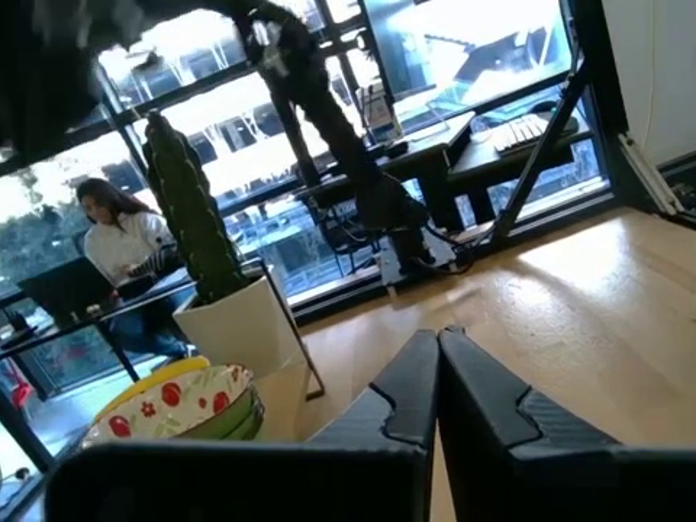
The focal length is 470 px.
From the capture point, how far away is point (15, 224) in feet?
11.38

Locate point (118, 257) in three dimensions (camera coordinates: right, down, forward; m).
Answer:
(-1.154, -0.017, 2.484)

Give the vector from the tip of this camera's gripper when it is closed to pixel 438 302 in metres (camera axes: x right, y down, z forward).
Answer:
(0.111, 0.040, 0.564)

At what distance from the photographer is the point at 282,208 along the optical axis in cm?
340.9

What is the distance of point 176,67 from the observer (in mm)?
3223

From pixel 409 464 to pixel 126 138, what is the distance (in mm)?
3663

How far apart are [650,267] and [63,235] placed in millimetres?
3773

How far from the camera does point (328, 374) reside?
60.5 centimetres

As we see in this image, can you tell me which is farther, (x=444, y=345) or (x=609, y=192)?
(x=609, y=192)

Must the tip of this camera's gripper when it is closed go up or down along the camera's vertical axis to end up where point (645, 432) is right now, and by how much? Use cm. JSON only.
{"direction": "down", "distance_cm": 10.6}

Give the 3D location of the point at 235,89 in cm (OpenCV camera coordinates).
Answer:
(-74.4, -114.9, 323.0)

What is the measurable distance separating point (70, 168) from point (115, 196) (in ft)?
3.38

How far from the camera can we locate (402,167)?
1185 millimetres

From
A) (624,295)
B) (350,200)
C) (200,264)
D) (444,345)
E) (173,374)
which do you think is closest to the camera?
(444,345)

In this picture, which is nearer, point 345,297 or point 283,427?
point 283,427

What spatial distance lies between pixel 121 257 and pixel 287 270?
1253 mm

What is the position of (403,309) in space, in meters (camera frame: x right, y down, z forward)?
(0.085, 0.073, 0.698)

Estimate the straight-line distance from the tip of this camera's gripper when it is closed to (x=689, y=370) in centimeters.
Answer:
36.4

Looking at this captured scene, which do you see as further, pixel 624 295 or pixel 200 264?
pixel 200 264

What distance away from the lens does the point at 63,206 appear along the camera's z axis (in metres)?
3.43

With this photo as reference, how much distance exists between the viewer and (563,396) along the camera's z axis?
0.39 metres

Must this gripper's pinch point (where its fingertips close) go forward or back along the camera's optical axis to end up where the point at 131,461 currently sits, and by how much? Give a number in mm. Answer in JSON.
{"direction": "back", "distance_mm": 72}

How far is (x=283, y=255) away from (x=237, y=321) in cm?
293.3

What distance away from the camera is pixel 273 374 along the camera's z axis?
56.4 cm

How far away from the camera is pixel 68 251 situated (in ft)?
11.47

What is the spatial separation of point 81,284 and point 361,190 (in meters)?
1.91

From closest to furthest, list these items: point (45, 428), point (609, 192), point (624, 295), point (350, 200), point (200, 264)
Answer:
point (624, 295), point (200, 264), point (609, 192), point (350, 200), point (45, 428)
